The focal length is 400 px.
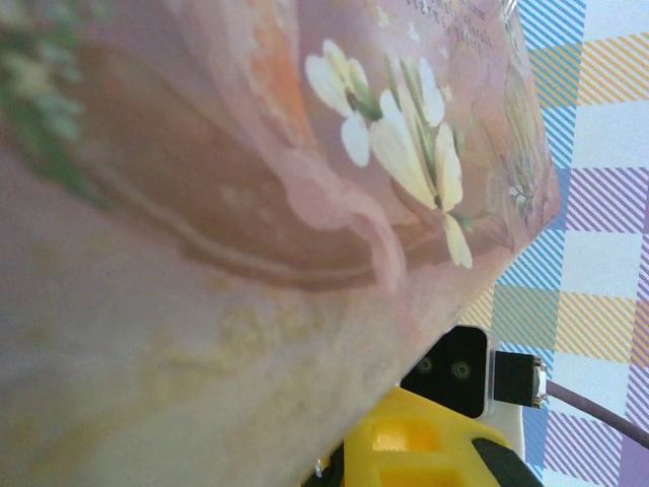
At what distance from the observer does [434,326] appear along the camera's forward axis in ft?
0.26

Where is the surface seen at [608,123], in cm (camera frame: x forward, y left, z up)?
(53.8, -39.7, 16.6)

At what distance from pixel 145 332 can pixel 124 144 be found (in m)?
0.02

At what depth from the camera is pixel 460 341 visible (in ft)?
0.62

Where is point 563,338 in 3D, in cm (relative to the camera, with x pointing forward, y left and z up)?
(56.6, -35.1, -13.4)

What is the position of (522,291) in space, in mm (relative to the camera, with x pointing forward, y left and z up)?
(592, -305, -70)

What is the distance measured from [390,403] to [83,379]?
52 millimetres

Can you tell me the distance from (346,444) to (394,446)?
14 mm

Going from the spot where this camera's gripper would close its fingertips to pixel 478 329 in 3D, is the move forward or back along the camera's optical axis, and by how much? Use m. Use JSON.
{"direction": "forward", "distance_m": 0.095}

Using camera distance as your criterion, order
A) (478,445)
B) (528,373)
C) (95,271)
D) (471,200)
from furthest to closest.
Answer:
1. (528,373)
2. (471,200)
3. (478,445)
4. (95,271)

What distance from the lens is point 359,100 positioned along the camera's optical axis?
0.230ft

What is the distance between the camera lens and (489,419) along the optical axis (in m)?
0.17

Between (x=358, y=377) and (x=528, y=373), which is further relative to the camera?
(x=528, y=373)

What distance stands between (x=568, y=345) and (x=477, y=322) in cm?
12.5

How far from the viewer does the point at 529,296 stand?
58.7cm

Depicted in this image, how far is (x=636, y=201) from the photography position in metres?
0.52

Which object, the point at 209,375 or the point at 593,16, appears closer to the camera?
the point at 209,375

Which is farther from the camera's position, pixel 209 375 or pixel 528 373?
pixel 528 373

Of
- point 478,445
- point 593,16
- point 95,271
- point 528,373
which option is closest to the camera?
point 95,271

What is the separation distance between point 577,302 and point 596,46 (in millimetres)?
357

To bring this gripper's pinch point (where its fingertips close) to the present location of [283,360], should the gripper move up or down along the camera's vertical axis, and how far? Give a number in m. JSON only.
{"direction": "up", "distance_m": 0.019}

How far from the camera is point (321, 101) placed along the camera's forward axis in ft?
0.21

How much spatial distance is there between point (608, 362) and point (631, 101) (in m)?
0.35

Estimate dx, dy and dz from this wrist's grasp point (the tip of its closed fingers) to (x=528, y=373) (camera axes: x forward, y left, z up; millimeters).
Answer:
(85, -94, -23)

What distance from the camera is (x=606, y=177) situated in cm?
54.0

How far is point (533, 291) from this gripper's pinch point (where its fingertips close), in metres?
0.59

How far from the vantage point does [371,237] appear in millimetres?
69
